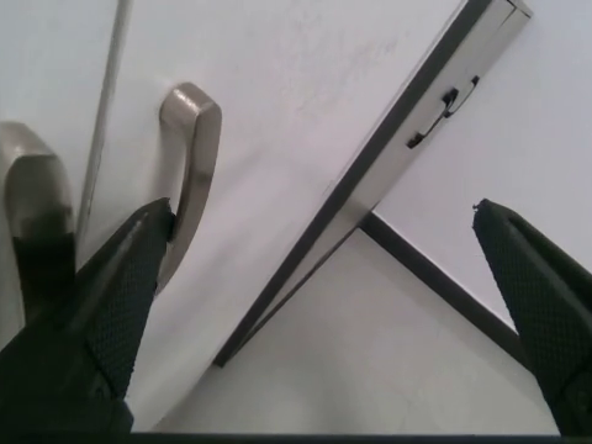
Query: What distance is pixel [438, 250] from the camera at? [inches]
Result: I'd estimate 44.9 inches.
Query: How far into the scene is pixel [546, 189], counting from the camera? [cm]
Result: Estimated at 96.4 centimeters.
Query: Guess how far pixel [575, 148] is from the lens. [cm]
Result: 90.9 centimeters or so.
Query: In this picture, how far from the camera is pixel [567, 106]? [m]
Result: 0.886 meters, roughly.
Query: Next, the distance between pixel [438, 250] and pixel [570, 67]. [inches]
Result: I'd say 21.0 inches.
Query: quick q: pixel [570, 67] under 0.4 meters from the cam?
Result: No.
